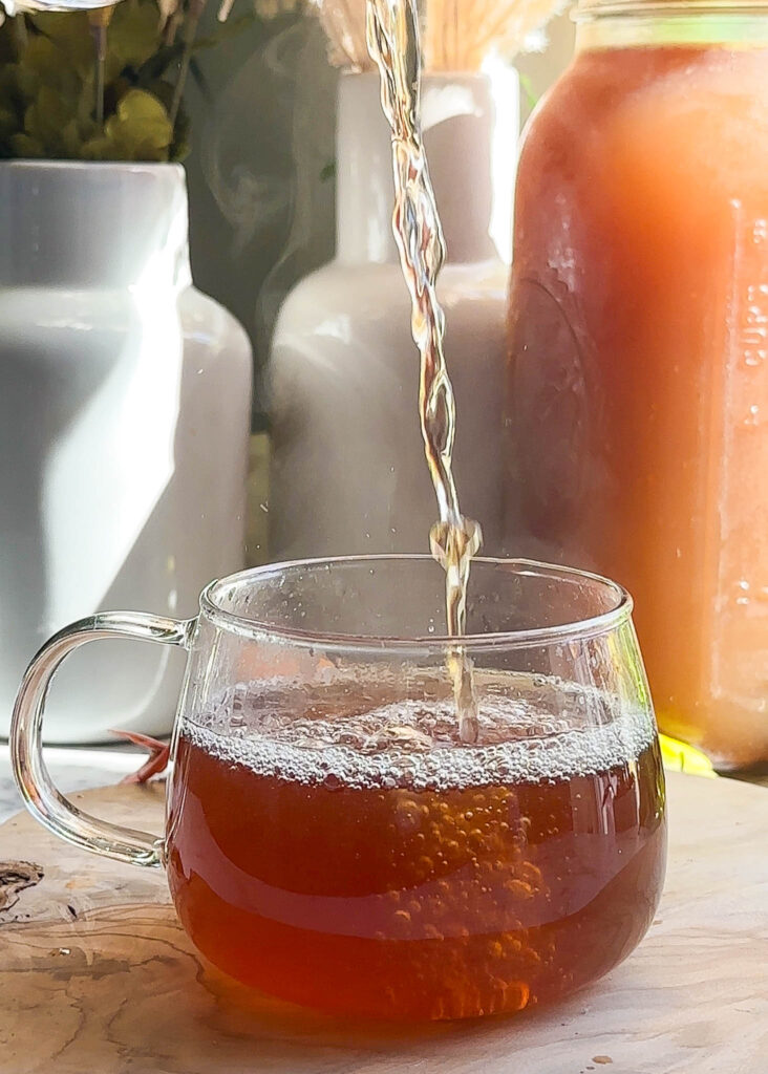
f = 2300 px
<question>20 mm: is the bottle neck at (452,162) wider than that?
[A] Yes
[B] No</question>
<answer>[A]</answer>
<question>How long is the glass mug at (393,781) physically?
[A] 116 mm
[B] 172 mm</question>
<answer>[A]</answer>
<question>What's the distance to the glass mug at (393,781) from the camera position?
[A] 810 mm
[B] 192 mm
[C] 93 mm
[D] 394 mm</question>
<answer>[D]</answer>
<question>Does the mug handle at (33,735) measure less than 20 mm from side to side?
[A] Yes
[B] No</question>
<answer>[B]</answer>
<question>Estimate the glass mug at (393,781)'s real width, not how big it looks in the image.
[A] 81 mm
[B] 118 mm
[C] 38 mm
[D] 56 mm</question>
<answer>[A]</answer>
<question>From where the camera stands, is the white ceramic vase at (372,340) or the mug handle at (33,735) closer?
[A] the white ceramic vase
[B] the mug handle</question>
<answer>[B]</answer>
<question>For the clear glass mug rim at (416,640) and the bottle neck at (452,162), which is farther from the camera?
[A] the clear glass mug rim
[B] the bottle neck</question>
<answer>[B]</answer>
